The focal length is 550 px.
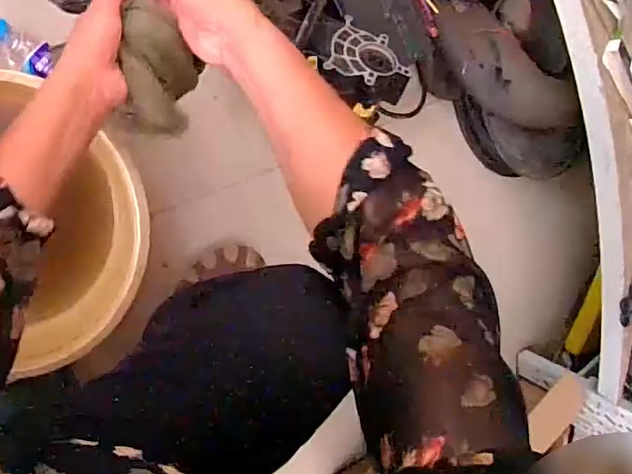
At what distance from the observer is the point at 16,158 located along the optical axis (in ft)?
1.13

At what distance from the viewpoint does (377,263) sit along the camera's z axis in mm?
337

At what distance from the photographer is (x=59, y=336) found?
0.58 metres

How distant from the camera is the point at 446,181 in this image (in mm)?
1036

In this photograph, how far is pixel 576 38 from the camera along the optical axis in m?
0.65

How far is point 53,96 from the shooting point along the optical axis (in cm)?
36.4
